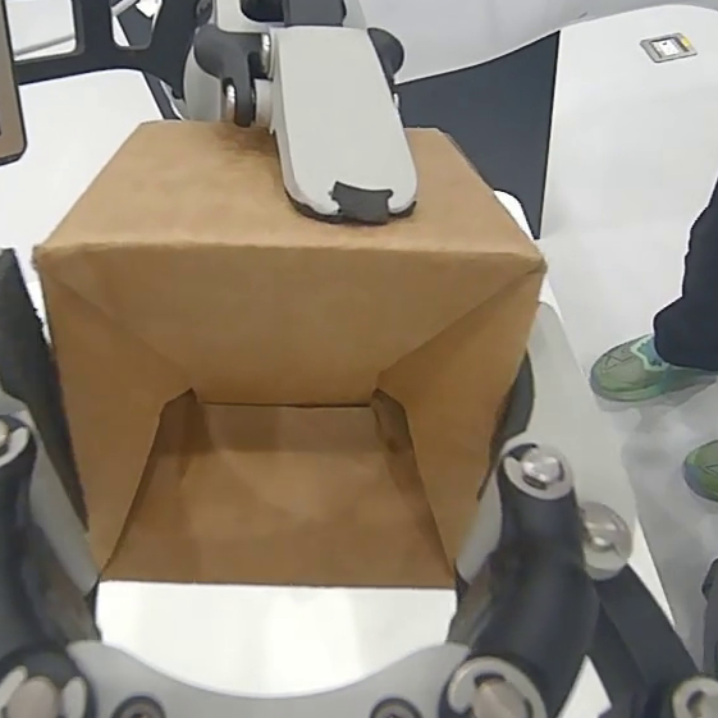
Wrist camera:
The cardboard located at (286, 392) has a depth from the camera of 119 mm.
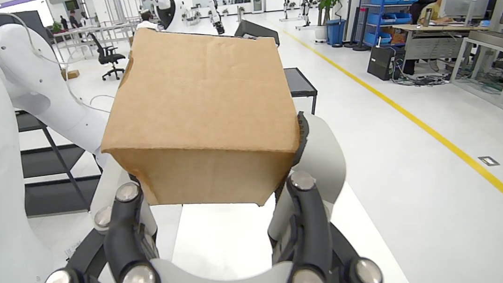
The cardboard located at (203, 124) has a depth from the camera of 94 mm.
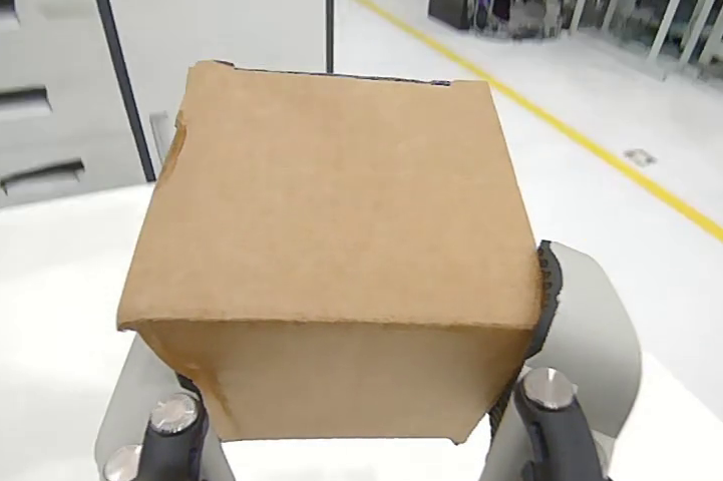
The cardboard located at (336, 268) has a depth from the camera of 95 mm.
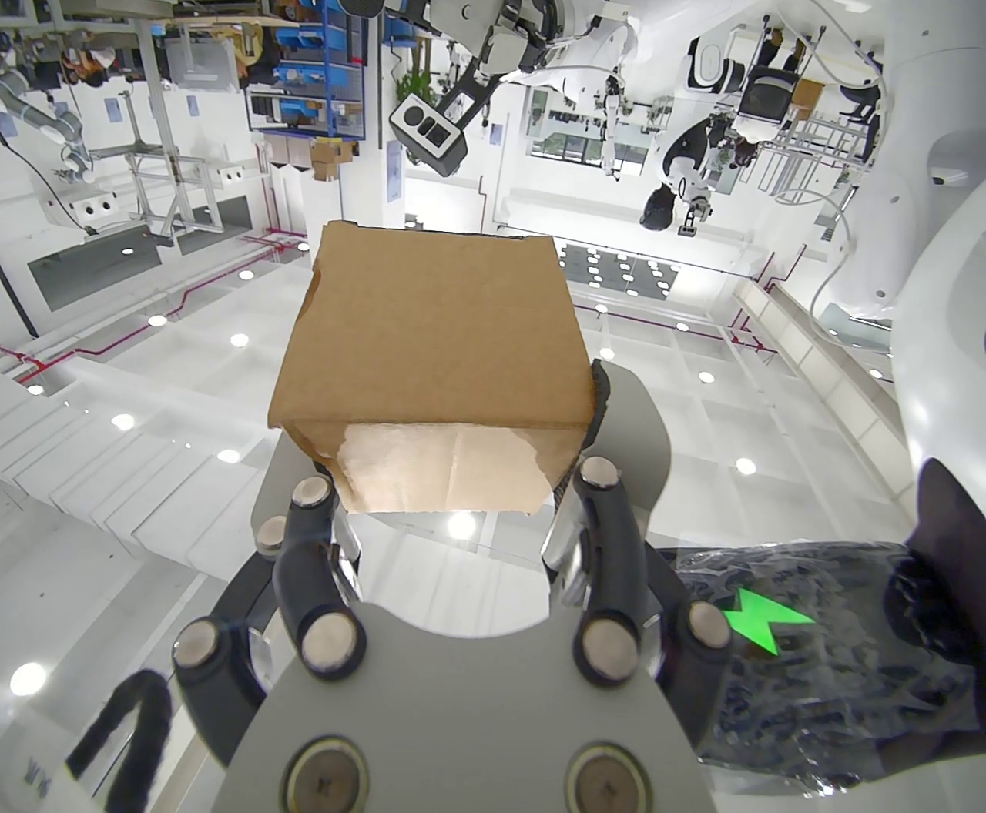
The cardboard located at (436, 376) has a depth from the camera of 95 mm.
